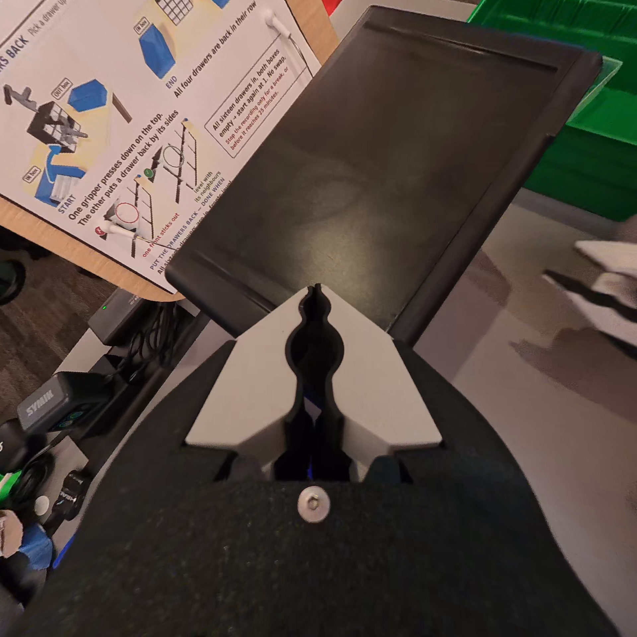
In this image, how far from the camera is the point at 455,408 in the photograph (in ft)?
0.24

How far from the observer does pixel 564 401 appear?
0.973 ft

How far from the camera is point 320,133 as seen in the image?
7.09 inches

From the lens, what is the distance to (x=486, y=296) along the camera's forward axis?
1.113 feet

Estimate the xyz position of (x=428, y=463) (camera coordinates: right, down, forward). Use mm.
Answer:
(25, 33, 60)

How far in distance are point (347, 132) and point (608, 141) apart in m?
0.28

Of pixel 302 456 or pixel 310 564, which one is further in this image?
pixel 302 456

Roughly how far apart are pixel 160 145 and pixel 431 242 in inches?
9.39

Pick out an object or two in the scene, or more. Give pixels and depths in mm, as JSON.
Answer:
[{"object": "cabinet", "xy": [379, 172], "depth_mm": 164}, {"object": "printed instruction sheet", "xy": [120, 120], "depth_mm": 210}, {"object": "pale tabletop", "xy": [517, 431], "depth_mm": 299}, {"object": "green bin", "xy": [586, 113], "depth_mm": 365}]

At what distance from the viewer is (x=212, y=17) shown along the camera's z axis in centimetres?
22.1

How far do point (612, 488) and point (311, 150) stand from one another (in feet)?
1.40

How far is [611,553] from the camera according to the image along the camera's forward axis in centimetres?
26.0

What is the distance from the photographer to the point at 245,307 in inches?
6.35

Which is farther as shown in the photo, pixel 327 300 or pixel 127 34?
pixel 127 34

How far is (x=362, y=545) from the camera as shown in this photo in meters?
0.04

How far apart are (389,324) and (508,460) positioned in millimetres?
86

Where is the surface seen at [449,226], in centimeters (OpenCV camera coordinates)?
(7.2, -5.1, 14.7)

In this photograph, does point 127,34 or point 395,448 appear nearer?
point 395,448
